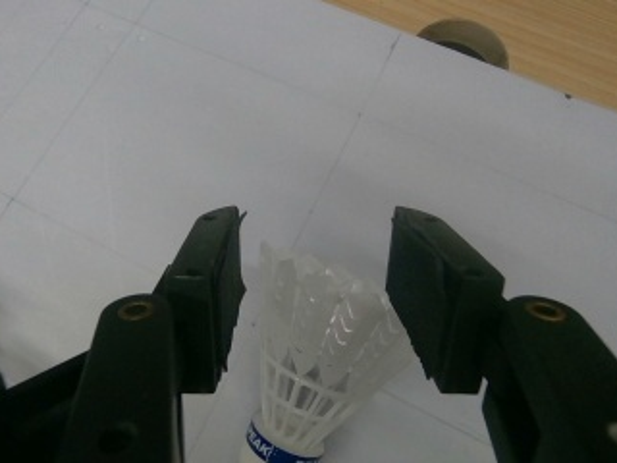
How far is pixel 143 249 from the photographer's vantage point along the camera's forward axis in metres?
0.170

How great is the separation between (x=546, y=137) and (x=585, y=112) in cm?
2.2

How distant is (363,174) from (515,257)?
0.070 m

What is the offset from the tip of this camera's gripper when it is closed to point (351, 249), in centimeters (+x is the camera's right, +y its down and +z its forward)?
(1.6, 0.1, 6.0)

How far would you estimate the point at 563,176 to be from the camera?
0.602 feet

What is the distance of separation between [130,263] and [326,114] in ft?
0.349

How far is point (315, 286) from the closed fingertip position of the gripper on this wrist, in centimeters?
0.9

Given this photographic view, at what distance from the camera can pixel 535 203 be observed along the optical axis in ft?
0.590

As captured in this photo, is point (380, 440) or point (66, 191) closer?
point (380, 440)

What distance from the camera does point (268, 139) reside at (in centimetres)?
18.5

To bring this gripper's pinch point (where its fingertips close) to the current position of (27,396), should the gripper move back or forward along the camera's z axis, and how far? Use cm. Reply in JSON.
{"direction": "back", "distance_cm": 5.3}

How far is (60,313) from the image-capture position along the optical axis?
0.163 metres

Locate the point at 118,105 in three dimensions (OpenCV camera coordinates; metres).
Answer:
(-0.088, -0.059, 0.188)

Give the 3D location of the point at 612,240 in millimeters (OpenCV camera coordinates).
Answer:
(123, 3, 177)

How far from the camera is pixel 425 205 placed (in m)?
0.179

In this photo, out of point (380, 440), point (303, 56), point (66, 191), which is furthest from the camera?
point (303, 56)

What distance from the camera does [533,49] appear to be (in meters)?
0.216

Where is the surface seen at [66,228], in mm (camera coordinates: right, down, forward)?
(-103, -1, 172)

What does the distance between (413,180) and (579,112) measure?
0.082 meters

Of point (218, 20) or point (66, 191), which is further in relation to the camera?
point (218, 20)

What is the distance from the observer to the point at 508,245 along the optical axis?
0.574 ft

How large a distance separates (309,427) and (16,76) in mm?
205

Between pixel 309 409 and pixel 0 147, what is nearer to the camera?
pixel 309 409

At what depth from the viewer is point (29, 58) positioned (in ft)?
0.637

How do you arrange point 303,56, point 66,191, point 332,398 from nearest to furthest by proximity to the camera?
point 332,398 < point 66,191 < point 303,56

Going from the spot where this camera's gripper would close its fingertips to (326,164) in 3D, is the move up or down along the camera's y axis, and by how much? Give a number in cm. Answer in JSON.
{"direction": "up", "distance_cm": 3.5}

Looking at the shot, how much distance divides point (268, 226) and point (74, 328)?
8.8cm
